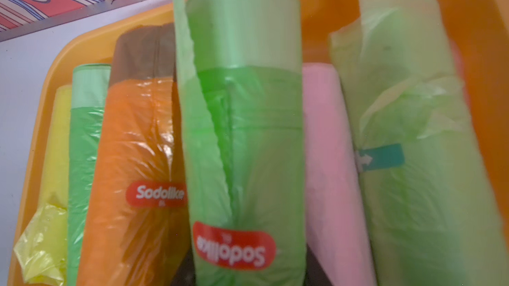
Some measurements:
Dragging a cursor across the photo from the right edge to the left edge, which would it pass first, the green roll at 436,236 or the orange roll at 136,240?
The green roll

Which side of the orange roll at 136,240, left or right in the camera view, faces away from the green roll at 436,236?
Left

